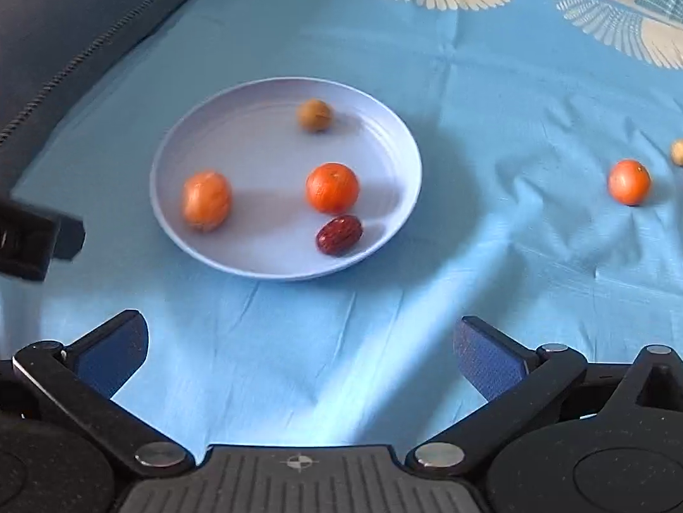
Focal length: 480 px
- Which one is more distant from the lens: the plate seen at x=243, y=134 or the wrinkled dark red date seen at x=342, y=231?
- the plate
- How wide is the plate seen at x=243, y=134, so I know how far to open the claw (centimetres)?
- ~19.3 cm
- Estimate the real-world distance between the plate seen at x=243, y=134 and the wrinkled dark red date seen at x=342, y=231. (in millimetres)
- ~126 mm
